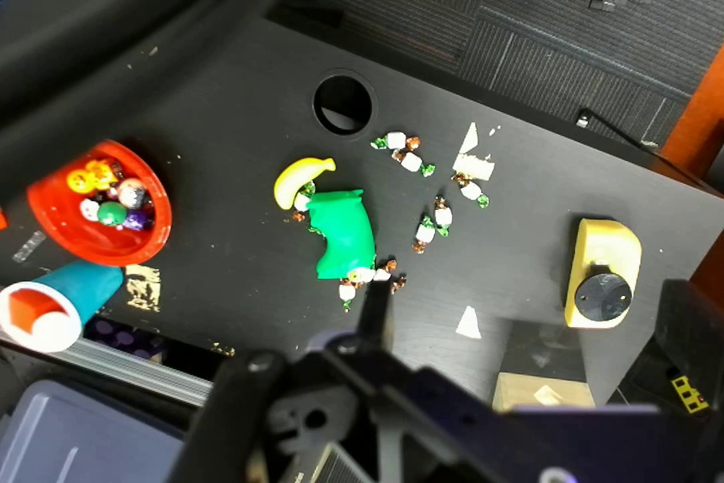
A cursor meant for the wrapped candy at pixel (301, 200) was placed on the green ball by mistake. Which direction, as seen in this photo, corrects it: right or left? right
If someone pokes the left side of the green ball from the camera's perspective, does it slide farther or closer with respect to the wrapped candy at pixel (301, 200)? closer
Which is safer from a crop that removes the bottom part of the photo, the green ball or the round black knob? the green ball
